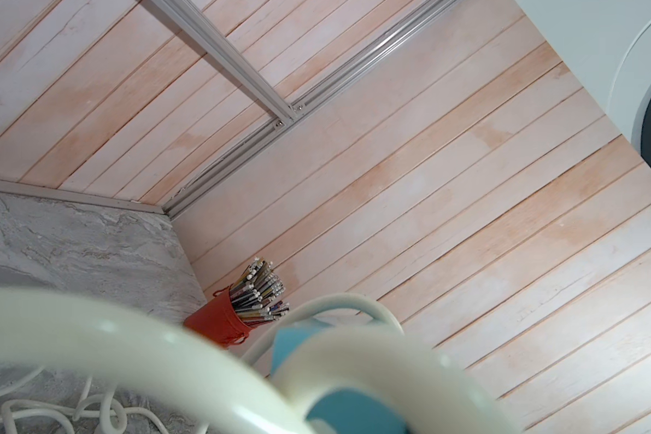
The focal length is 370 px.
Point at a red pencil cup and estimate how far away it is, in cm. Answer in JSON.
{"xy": [213, 321], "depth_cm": 68.5}
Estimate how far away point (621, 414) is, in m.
0.68
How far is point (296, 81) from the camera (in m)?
0.81
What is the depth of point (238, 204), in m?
0.90
